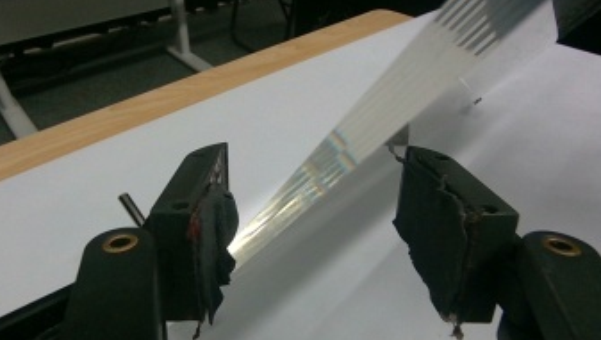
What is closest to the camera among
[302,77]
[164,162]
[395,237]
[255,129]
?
[395,237]

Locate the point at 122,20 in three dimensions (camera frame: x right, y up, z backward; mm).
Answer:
(-957, 804, -2006)

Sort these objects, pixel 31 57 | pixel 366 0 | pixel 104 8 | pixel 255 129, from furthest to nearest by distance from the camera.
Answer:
1. pixel 31 57
2. pixel 104 8
3. pixel 366 0
4. pixel 255 129

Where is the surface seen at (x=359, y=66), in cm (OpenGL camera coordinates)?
(6.5, 11.5, -43.3)

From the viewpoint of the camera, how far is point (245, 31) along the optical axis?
222.1 cm

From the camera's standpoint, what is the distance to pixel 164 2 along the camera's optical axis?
5.387 ft

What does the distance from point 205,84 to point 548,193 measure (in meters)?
0.332

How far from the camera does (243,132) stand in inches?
12.75

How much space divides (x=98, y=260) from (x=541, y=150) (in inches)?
13.97

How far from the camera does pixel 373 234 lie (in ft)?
0.810

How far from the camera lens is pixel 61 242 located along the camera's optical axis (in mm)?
225

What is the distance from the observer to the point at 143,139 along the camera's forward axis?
1.011ft

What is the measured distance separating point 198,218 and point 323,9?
5.330 ft

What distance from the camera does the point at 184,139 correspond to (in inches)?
12.26

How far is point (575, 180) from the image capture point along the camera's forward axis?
301mm

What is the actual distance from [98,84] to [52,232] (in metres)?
1.654

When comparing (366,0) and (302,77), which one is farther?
(366,0)

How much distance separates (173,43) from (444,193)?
2.164 meters

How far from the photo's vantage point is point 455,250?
3.10 inches

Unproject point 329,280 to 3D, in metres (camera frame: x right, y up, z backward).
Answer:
(0.016, -0.062, -0.219)

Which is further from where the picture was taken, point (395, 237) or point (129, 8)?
point (129, 8)

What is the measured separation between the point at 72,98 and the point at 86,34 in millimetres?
551
